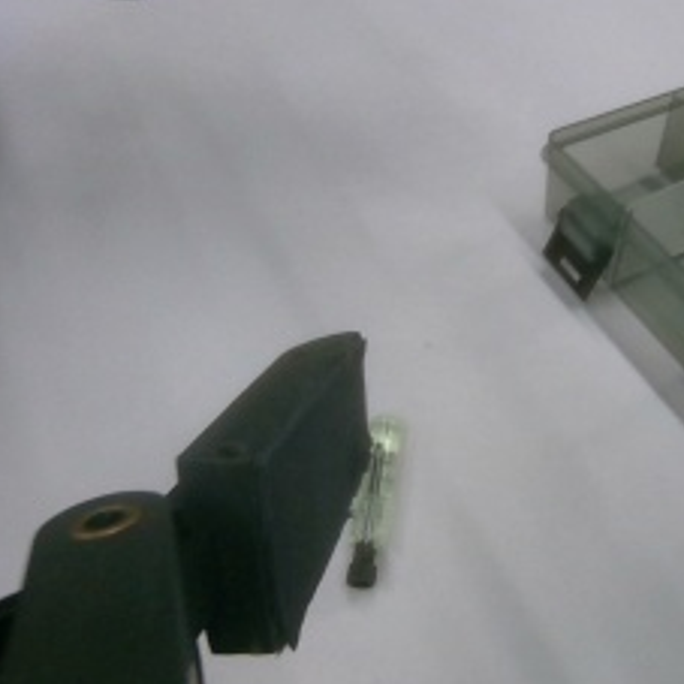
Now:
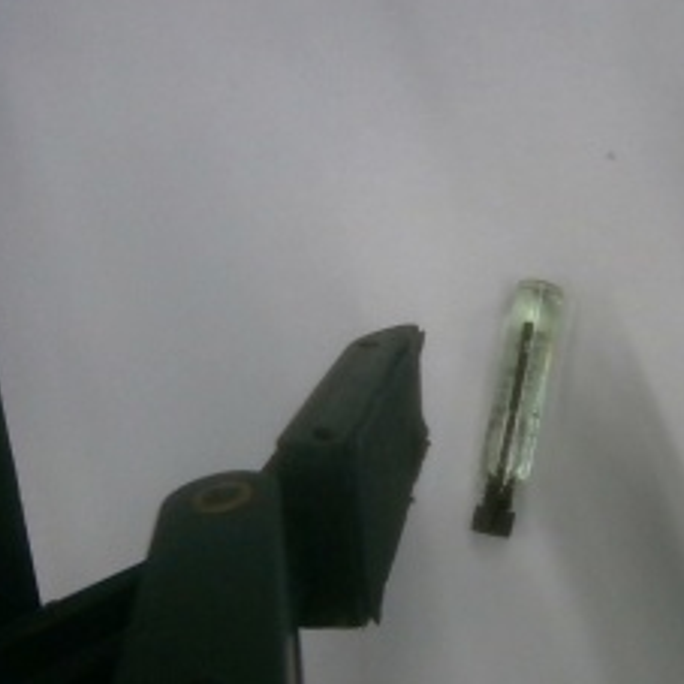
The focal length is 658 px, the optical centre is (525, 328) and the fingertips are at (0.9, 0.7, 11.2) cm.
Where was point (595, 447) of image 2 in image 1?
[437, 531]
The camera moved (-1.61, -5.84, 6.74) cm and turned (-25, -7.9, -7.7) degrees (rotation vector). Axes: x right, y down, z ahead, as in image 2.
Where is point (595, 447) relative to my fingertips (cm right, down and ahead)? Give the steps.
Same point in image 1: (437, 531)
Lens distortion: small
Without the rotation = (437, 531) rotated by (25, 7.9, 7.7) degrees = (525, 230)
Parallax in y = 230 − 447 = -217 px
Pixels from centre = 230 − 328 = -98 px
Depth = (focal length × move down − pixels from centre × move ahead) ÷ parallax = (658 × (-5.84) − (-98) × 6.74) ÷ (-217) = (-3842.72 − (-660.52)) ÷ (-217) = -3182.2 ÷ (-217) = 14.7 cm
Right of the camera = (x − centre x) × depth ÷ focal length = (595 − 525) × 14.7 ÷ 658 = 1.6 cm
Down from the camera = (y − centre y) × depth ÷ focal length = (447 − 328) × 14.7 ÷ 658 = 2.7 cm
From the fingertips = (right, down, depth) − fingertips = (1.6, 2.7, 14.7) − (0.9, 0.7, 11.2) = (0.7, 2.0, 3.5) cm
Between the fingers? no
